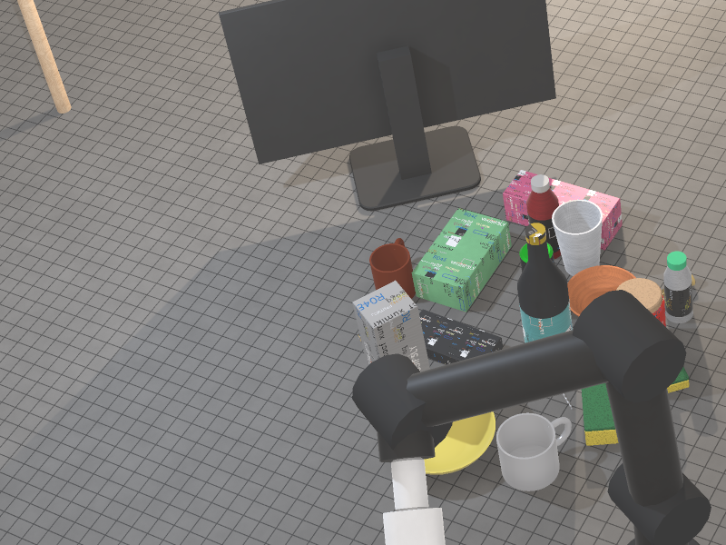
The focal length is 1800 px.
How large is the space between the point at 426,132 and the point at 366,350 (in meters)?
0.629

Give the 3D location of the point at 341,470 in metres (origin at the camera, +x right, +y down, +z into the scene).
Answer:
(-0.033, 0.304, 2.780)

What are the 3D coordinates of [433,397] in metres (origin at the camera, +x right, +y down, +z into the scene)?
(0.090, 0.159, 2.300)

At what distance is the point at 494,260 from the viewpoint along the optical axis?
3012mm

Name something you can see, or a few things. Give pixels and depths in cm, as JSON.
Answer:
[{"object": "monitor", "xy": [387, 83], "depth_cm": 305.1}, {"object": "cup", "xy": [578, 234], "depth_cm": 289.7}]

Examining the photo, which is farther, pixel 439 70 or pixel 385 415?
pixel 439 70

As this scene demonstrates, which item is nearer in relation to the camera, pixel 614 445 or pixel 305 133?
pixel 614 445

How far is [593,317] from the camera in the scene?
217.1cm

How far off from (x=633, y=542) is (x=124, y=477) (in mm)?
811

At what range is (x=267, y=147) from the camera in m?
3.143

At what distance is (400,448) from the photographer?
2325 millimetres

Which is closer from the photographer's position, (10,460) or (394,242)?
(10,460)

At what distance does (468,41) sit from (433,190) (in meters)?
0.281

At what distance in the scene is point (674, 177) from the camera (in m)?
3.116

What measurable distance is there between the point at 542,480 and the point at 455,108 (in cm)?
76.2

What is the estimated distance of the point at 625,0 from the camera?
137.00 inches

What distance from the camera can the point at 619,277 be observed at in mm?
2941

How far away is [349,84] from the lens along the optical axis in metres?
3.074
